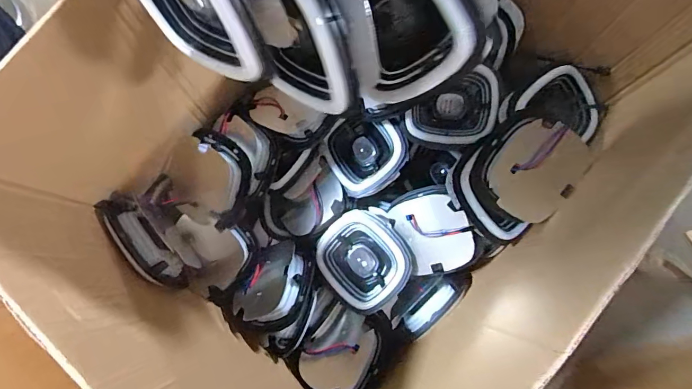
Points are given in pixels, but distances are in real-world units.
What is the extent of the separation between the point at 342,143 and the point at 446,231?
212 mm

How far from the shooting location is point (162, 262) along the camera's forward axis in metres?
0.51

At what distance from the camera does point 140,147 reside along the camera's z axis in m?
0.54

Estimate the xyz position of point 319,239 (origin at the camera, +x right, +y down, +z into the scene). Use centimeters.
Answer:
(-4.1, 7.0, 63.6)

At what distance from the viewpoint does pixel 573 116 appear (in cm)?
57.4

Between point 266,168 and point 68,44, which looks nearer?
point 68,44

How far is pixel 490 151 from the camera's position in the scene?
20.58 inches

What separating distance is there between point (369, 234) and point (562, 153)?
0.935 feet

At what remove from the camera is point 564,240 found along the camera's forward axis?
49.1cm

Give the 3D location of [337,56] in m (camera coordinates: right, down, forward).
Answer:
(-0.005, -0.089, 0.260)

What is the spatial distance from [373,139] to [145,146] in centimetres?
32.4

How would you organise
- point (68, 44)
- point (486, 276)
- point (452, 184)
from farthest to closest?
1. point (486, 276)
2. point (452, 184)
3. point (68, 44)

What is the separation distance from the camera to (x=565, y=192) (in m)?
0.51

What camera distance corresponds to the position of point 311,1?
240 mm

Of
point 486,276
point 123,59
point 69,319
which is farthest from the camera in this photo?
point 486,276

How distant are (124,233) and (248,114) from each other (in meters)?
0.24

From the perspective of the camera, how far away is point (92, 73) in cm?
39.6

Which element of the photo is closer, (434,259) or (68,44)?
(68,44)

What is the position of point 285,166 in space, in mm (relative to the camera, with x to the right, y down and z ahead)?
(-93, -43, 616)

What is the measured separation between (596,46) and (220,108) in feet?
1.76

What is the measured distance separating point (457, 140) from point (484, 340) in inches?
10.92

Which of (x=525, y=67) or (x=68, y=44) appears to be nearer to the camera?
(x=68, y=44)

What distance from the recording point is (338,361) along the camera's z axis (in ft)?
2.21
